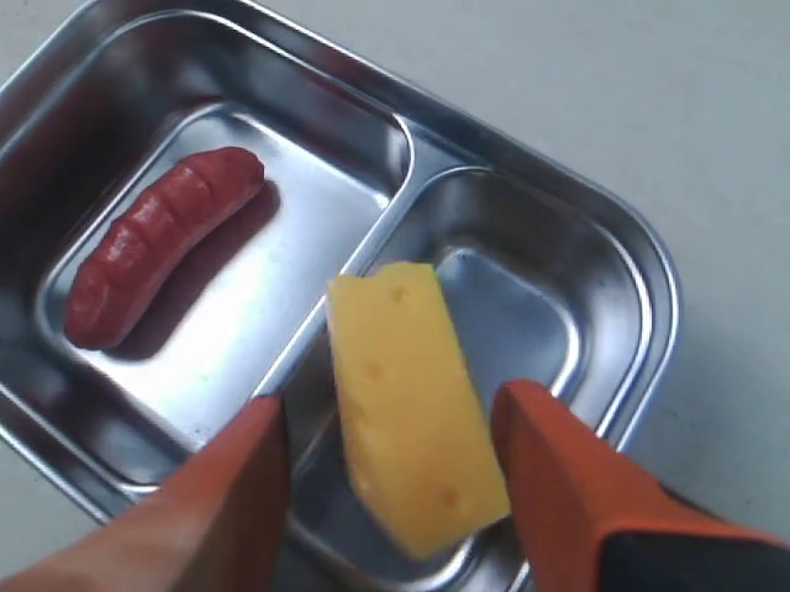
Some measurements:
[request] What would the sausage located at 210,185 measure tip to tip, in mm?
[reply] Around 92 mm
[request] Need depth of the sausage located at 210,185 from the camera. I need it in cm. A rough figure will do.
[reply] Around 23 cm
